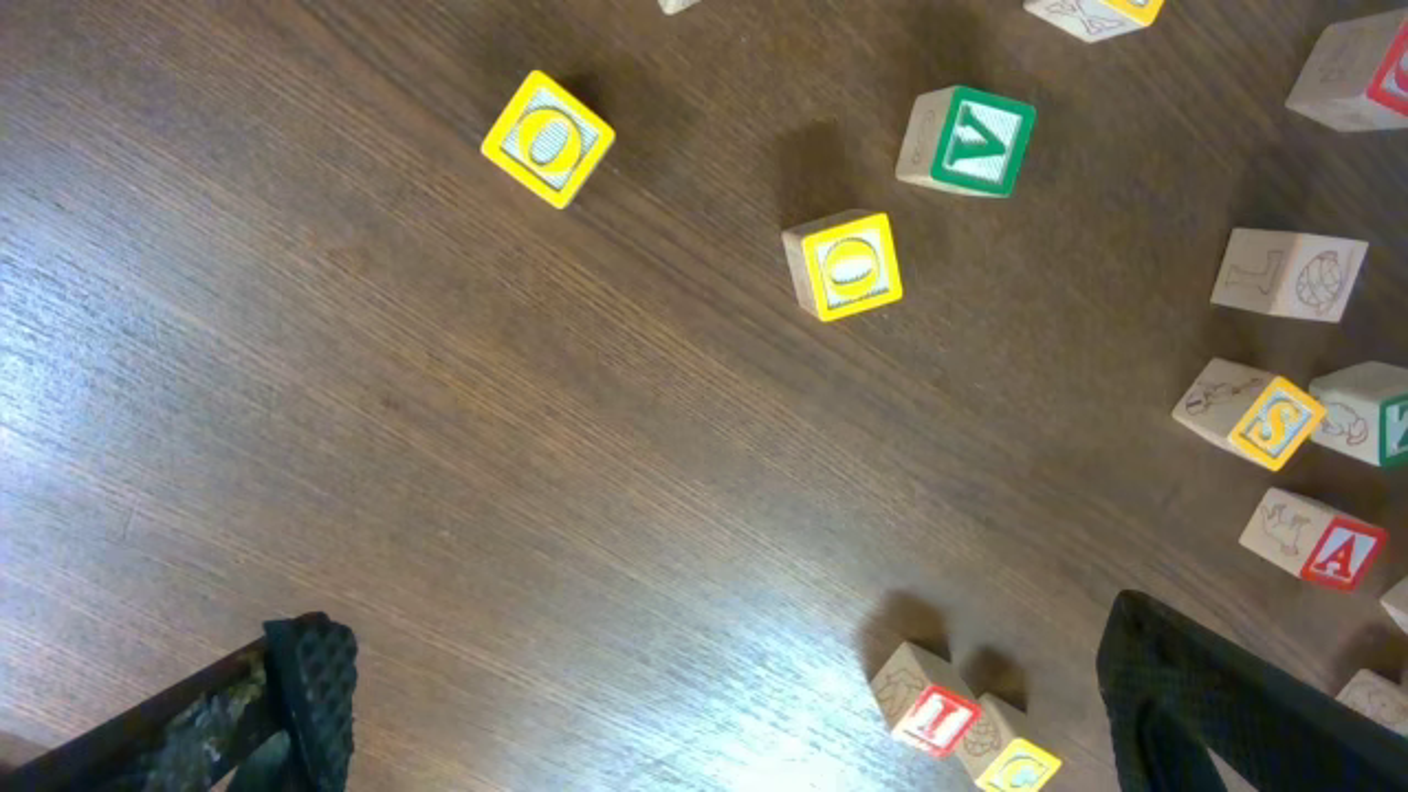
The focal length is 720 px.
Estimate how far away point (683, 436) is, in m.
0.284
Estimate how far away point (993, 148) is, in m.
0.235
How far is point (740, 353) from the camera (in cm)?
27.6
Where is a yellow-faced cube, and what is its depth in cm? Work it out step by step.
Location: (551, 139)
Opposite edges: (506, 108), (591, 172)
Apparent size = √((591 − 506)² + (172 − 108)²) = 106 px
True size ≈ 3.1 cm
Distance from the camera = focal length × true size / apparent size = 720 × 3.1 / 106 = 21.1 cm
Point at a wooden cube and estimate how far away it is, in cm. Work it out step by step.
Location: (1244, 408)
Opposite edges: (1226, 447), (1272, 377)
Apparent size = √((1272 − 1226)² + (447 − 377)²) = 84 px
True size ≈ 3.1 cm
Distance from the camera = focal length × true size / apparent size = 720 × 3.1 / 84 = 26.6 cm
